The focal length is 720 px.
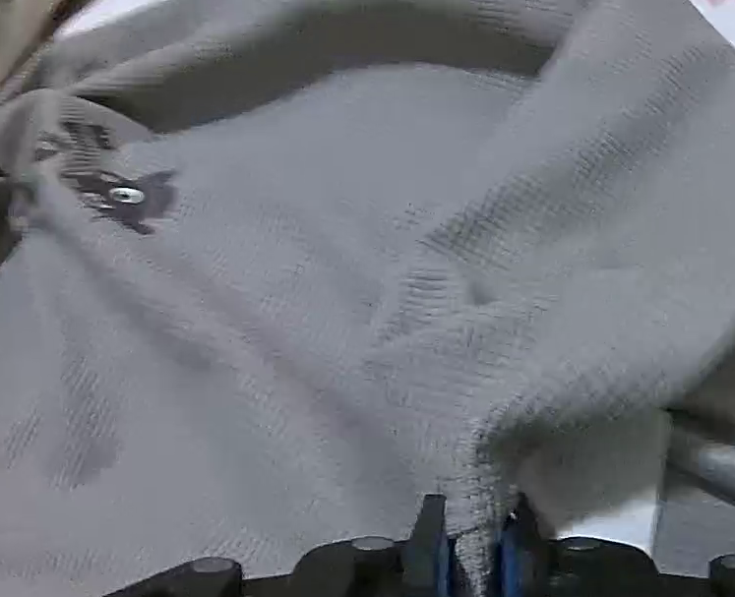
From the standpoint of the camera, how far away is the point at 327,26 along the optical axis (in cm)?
24.6

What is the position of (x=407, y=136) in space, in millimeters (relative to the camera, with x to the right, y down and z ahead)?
(12, -50, 222)

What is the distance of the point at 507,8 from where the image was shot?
224mm

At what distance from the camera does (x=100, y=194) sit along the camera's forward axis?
10.44 inches

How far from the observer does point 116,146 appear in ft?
0.896

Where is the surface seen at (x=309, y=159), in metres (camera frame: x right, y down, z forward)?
(-0.019, -0.045, 0.233)

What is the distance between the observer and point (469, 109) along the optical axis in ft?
0.723

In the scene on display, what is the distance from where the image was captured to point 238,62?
0.835ft

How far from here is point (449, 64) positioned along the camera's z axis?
0.233 meters

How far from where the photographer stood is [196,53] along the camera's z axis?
0.257 meters

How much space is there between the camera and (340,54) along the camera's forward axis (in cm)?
24.6
